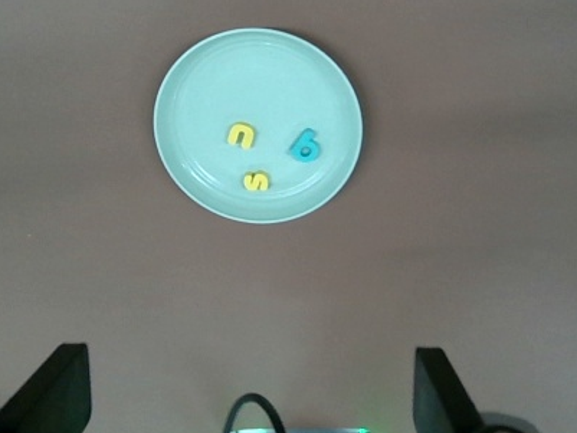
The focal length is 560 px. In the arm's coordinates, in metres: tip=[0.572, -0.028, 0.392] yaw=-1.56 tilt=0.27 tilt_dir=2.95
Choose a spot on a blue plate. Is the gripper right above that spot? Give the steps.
Blue plate: at (256, 115)
Spot straight below the gripper: (300, 66)
Gap right in the image ≈ -0.044 m
Gap up in the image ≈ -0.051 m
Image right, in the arm's axes = (cos(yaw), sin(yaw)) = (cos(-1.56), sin(-1.56)) = (0.011, -1.000)
Image up, in the arm's axes = (-sin(yaw), cos(yaw)) = (1.000, 0.011)
Move = gap right * image right + gap up * image up = -0.044 * (0.011, -1.000) + (-0.051) * (1.000, 0.011) = (-0.051, 0.043) m
New position = tip + move = (0.572, -0.028) + (-0.051, 0.043) = (0.521, 0.015) m
Distance to move = sqrt((-0.051)^2 + 0.043^2) = 0.067 m
Lined up (within 0.02 m)? 0.067 >= 0.02, so no
